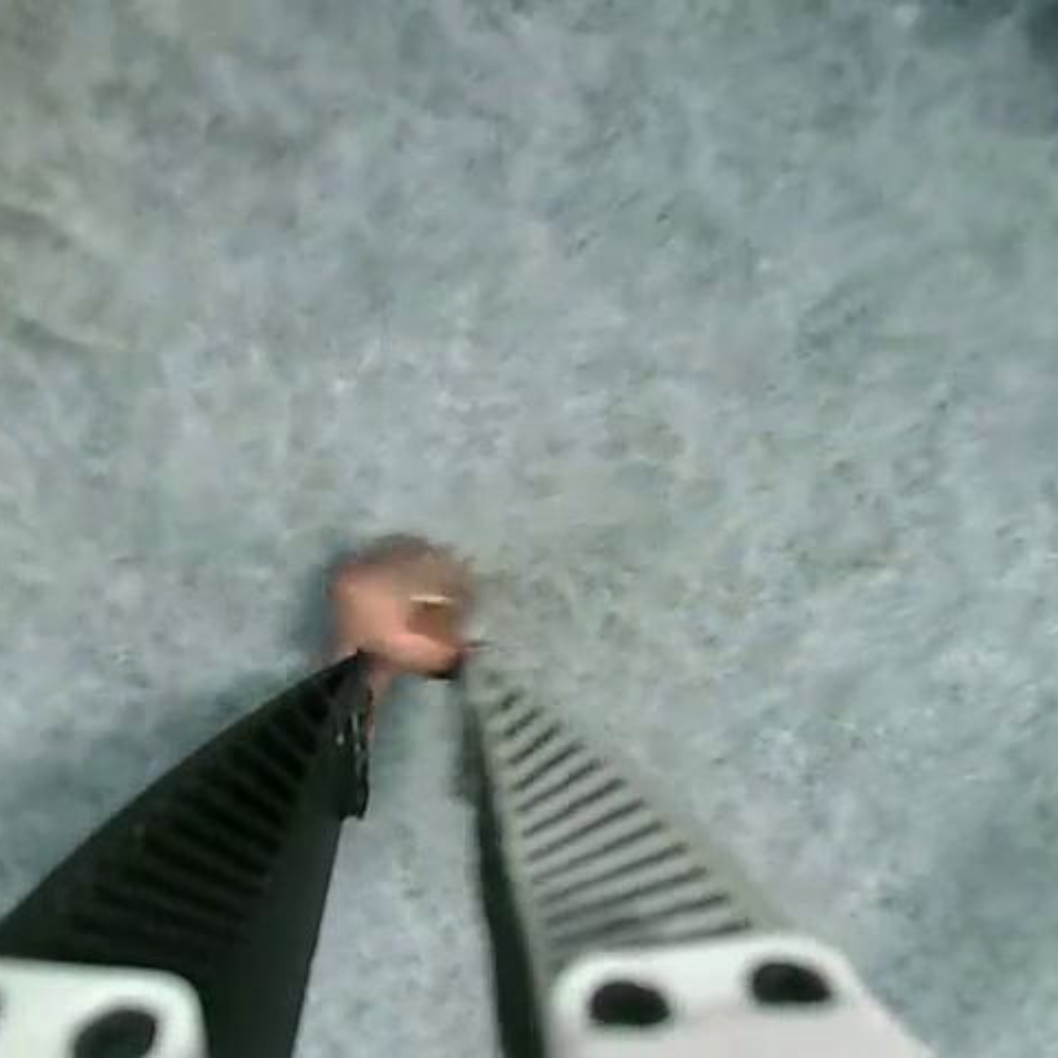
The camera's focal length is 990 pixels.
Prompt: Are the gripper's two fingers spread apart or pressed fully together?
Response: spread apart

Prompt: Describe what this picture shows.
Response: Two dark, ridged gripper fingers reach down around a small, blurry copper-coloured object on a mottled blue-grey surface.

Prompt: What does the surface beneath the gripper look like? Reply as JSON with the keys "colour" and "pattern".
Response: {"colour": "blue-grey", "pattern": "mottled"}

Prompt: Does the object at pixel (400, 607) measure wider than 40 mm across?
Response: no

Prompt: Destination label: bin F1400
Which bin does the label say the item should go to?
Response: The label says it should go to bin F1400.

